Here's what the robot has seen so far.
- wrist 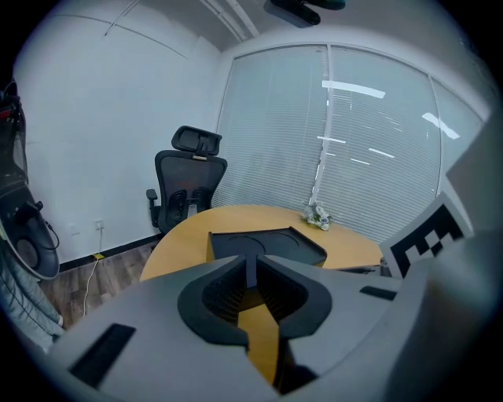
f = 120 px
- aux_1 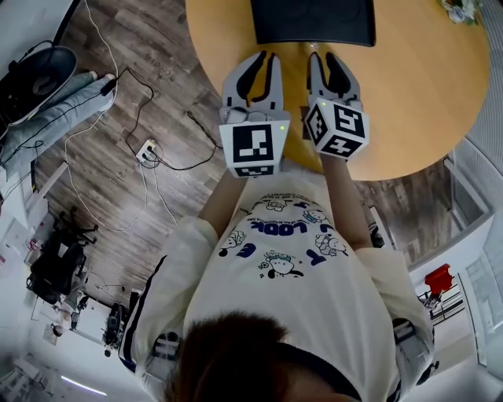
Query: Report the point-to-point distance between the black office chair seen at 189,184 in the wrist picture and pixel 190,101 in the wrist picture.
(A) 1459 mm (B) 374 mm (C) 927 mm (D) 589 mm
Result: (C) 927 mm
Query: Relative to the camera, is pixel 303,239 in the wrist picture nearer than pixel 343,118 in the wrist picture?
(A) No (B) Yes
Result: (B) Yes
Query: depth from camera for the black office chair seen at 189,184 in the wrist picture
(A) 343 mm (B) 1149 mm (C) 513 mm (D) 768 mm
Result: (D) 768 mm
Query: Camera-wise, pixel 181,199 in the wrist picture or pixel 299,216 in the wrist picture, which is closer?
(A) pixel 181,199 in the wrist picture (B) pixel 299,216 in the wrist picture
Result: (B) pixel 299,216 in the wrist picture
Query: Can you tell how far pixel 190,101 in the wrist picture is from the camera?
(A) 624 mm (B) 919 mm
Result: (B) 919 mm
